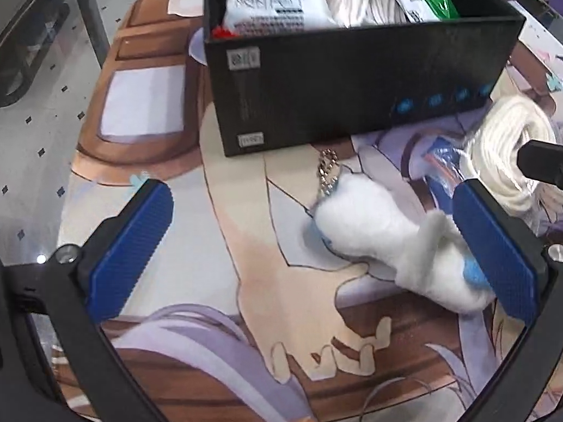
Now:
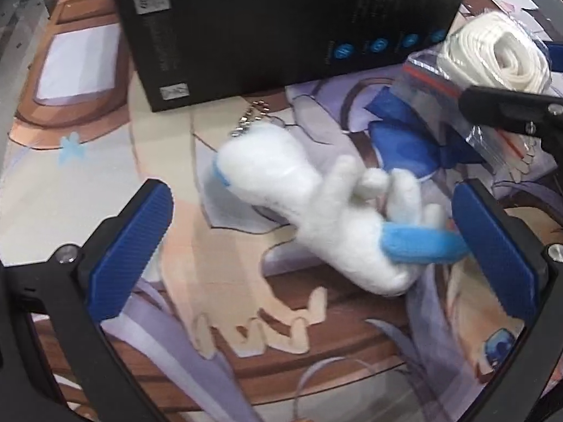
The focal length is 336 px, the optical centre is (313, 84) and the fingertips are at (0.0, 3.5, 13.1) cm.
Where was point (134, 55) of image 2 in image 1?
[216, 105]
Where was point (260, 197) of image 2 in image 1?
[363, 249]
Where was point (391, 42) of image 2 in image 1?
[445, 97]
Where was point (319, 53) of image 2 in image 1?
[384, 107]
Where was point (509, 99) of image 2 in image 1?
out of view
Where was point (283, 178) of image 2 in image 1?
[383, 230]
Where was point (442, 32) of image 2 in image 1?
[489, 86]
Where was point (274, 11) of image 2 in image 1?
[352, 71]
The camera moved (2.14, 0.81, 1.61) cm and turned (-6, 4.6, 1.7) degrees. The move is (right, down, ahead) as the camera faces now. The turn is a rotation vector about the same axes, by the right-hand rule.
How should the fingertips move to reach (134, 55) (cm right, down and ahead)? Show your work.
Same point in image 1: (216, 105)
Lens distortion: too large to triangulate
Depth by eye ~ 12.7 cm
Right of the camera ~ -7.6 cm
Down from the camera ~ -1.2 cm
Offset = (right, down, depth) - fingertips = (-7.6, -1.2, 12.7) - (0.0, 3.5, 13.1) = (-7.6, -4.7, -0.4) cm
Is that point where the fingertips would close? no
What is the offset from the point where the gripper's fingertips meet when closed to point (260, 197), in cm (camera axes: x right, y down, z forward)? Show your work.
Same point in image 1: (363, 249)
Lens distortion: too large to triangulate
Depth by eye ~ 11.3 cm
Right of the camera ~ -1.9 cm
Down from the camera ~ 4.0 cm
Offset = (right, down, depth) - fingertips = (-1.9, 4.0, 11.3) - (0.0, 3.5, 13.1) = (-1.9, 0.5, -1.8) cm
Is that point where the fingertips would close? yes
